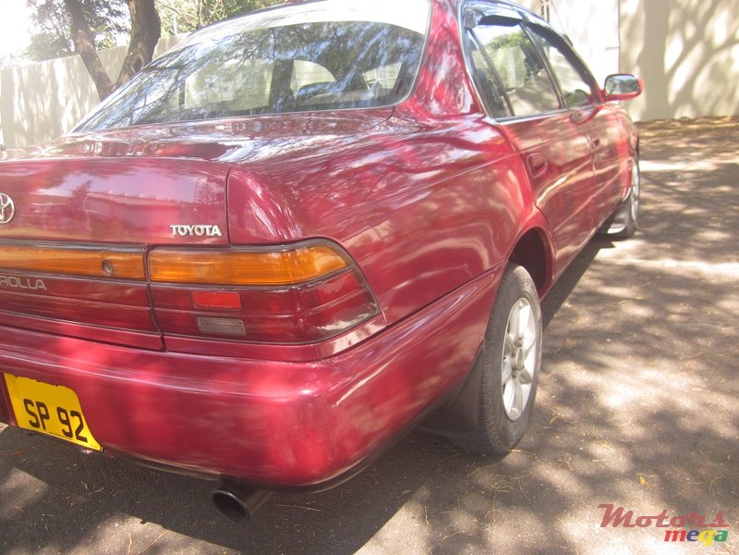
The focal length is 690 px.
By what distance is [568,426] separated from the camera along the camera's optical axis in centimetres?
276

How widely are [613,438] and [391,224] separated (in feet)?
4.61

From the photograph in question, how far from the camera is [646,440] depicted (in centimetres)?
261

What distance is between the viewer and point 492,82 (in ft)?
9.25

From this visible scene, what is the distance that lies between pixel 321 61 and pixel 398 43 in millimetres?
309

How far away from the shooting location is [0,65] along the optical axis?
5162 cm

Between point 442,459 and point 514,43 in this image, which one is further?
point 514,43

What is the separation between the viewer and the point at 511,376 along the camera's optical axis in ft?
8.63

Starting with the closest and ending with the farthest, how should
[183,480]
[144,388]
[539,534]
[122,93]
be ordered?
[144,388], [539,534], [183,480], [122,93]

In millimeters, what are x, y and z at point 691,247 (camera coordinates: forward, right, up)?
(4934, 2298, 214)

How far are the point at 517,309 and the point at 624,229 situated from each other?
9.57 feet

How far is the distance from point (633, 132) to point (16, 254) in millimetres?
4259

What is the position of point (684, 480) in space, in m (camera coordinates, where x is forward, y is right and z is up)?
(2.36, 1.08, -0.69)

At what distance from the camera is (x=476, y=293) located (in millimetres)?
2227

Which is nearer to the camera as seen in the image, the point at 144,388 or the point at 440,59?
the point at 144,388

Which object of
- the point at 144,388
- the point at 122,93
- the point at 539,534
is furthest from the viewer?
the point at 122,93

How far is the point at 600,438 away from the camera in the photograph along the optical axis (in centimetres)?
265

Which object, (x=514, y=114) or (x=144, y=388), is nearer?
(x=144, y=388)

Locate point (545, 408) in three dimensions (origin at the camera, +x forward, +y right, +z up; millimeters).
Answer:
(2916, 742, -551)

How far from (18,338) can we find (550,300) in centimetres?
300

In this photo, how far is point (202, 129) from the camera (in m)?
2.27

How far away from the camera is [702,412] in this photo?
2.77 m

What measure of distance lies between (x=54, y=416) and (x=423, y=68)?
1.65 m
